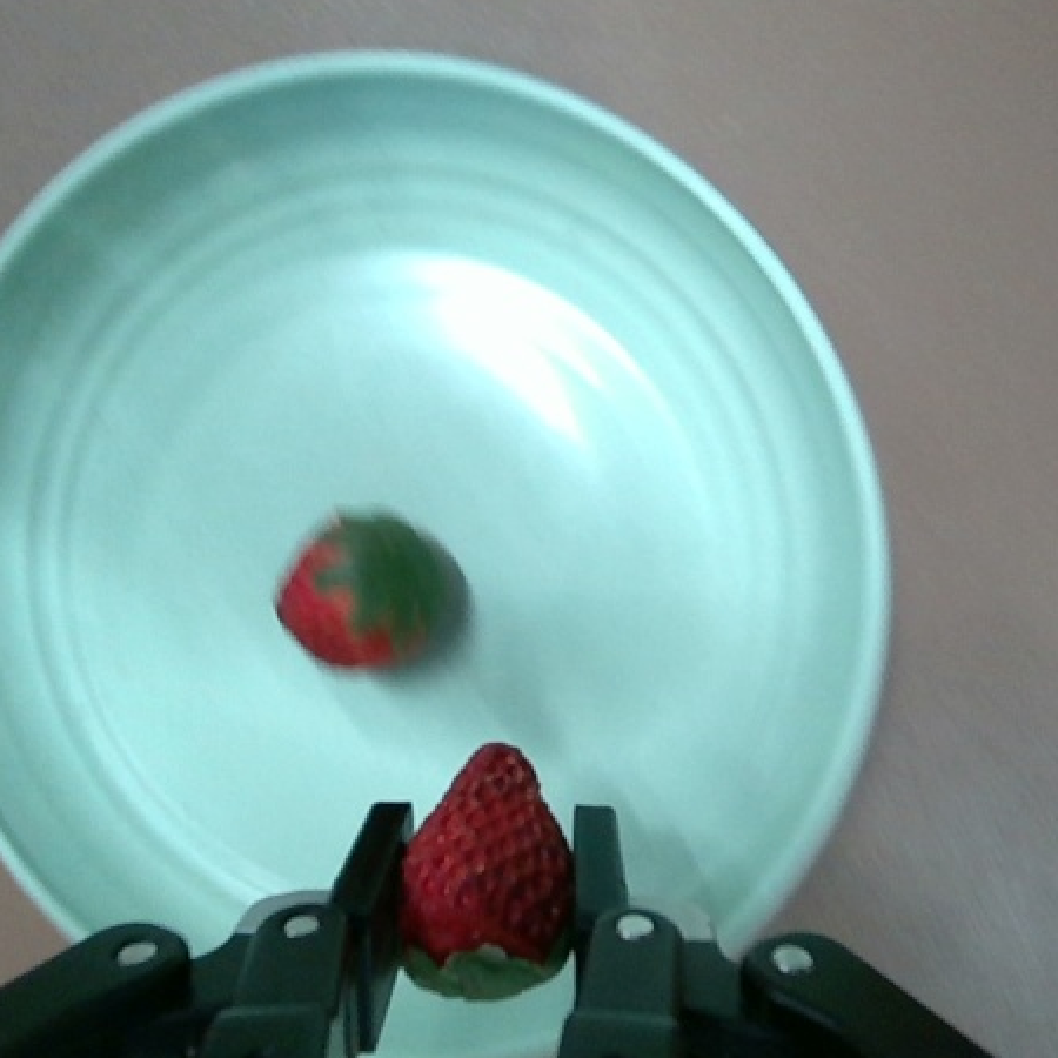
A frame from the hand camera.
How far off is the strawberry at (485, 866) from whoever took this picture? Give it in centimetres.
Estimated at 13 cm.
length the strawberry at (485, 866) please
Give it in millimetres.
That's around 40 mm.
